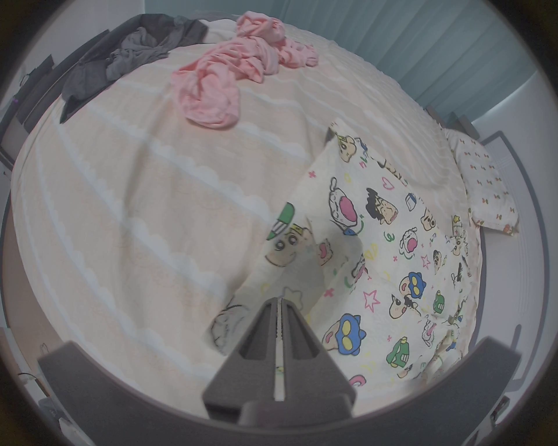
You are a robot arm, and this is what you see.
How far is the surface at (x=385, y=142) away from the surface at (x=225, y=253)? Reply in plain English. -> That's roughly 320 millimeters.
How far is the surface at (x=338, y=197) away from the surface at (x=233, y=226)? Reply in plain English. -> That's roughly 108 millimeters.
How far is the surface at (x=187, y=208) away from the surface at (x=300, y=264)? Reply in plain English. -> That's roughly 110 millimeters.
Guess how far the surface at (x=338, y=197) is from the lens. Reply in plain English. -> Close to 148 millimeters.
Would you say the surface at (x=385, y=142) is behind the surface at (x=300, y=264), depth-wise, from the camera's view? Answer yes or no. -> Yes
Estimate depth: the surface at (x=311, y=113). Reply in plain English. -> 187 millimeters, roughly.
Give me the range from the camera to the surface at (x=187, y=208). Reply in plain English. -> It's 122 millimeters away.
Depth of the surface at (x=233, y=226) from the viewer? Reply in plain English. -> The surface at (x=233, y=226) sits about 128 millimeters away.
